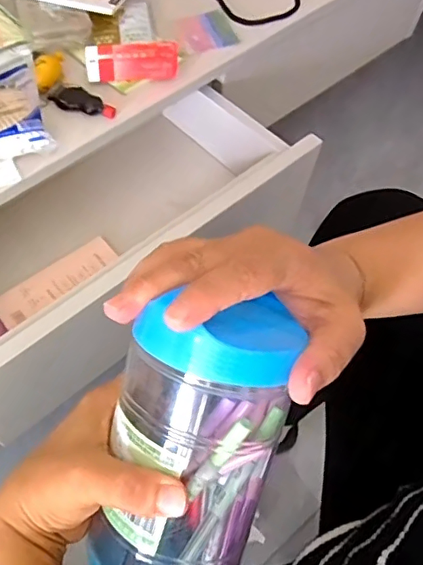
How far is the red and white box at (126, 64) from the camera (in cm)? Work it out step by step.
Opposite edges: (85, 63), (179, 60)
True size ≈ 11.8 cm
Size in pixels = √((179 − 85)² + (63 − 60)²) = 94 px
Focal length ≈ 520 px
Distance from the camera = focal length × true size ÷ size in pixels = 520 × 11.8 ÷ 94 = 65.3 cm
